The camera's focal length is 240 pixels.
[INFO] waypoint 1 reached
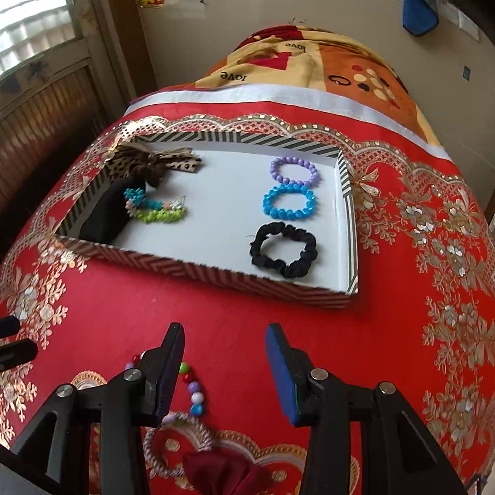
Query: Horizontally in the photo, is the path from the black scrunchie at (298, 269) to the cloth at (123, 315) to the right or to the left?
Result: left
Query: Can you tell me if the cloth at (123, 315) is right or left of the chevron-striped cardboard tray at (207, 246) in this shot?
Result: left
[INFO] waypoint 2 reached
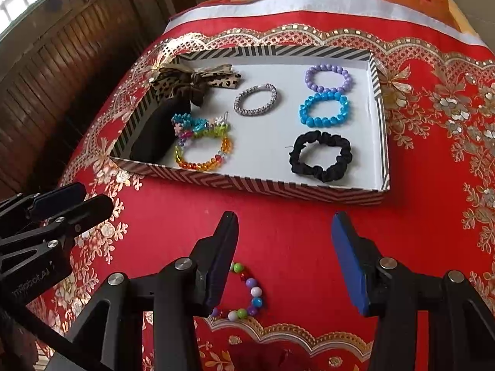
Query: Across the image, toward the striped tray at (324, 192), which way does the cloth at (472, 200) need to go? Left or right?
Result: left
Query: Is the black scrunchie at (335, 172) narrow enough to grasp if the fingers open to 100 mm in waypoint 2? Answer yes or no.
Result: yes
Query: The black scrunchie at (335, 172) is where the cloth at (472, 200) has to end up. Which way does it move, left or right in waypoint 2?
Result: left
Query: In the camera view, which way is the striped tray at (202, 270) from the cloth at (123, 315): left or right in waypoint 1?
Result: right
